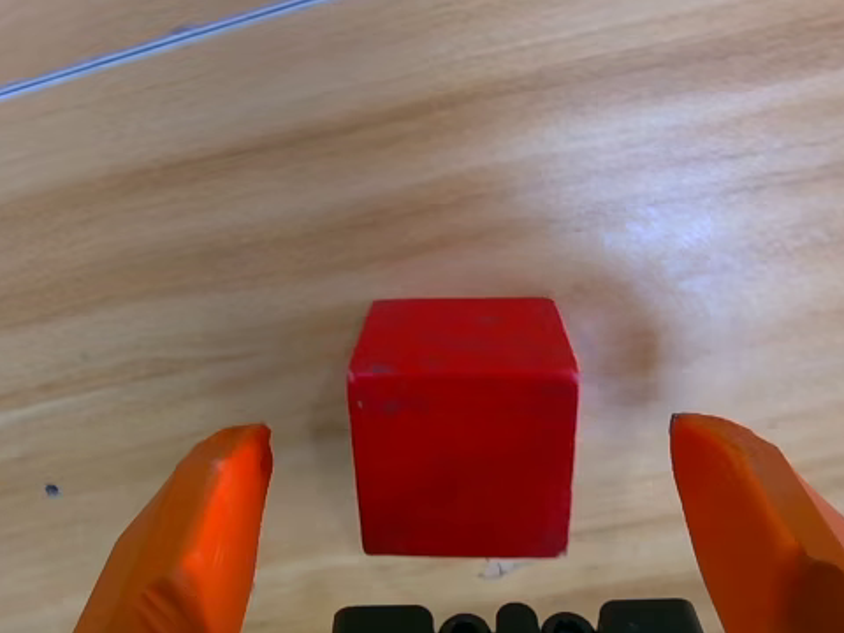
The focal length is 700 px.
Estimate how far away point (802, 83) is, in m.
0.131
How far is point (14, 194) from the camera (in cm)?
14.6
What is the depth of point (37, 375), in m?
0.165
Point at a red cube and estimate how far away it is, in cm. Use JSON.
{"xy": [465, 422], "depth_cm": 12.1}
